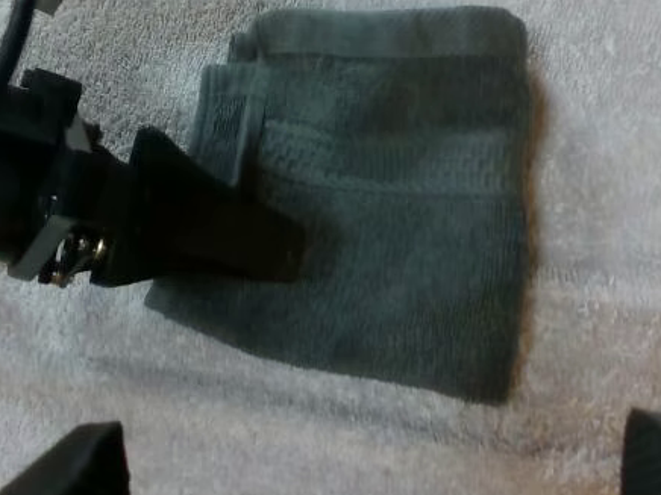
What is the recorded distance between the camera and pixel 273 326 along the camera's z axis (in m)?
0.39

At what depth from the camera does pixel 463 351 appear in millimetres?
365

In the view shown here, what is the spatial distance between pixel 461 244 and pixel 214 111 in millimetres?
126

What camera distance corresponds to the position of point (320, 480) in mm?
373

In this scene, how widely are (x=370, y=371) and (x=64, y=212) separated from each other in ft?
0.49

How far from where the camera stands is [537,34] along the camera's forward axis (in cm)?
38.9

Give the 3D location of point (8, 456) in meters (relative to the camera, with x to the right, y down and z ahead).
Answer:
(-0.144, 0.094, 0.416)

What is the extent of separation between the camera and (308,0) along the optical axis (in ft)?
1.39

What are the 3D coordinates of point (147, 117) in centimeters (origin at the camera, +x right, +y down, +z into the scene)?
(-8.6, -6.1, 43.4)

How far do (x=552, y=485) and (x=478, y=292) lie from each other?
0.08 meters

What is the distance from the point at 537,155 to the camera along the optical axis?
377 millimetres

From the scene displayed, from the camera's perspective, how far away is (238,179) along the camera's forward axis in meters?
0.40

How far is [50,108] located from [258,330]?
0.447 feet

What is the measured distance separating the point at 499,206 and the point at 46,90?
0.594 ft

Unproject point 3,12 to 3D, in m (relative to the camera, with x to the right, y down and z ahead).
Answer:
(-0.167, -0.120, 0.473)

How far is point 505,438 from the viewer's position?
356 millimetres

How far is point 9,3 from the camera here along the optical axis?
47.3 centimetres

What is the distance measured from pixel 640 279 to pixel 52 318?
0.26 metres
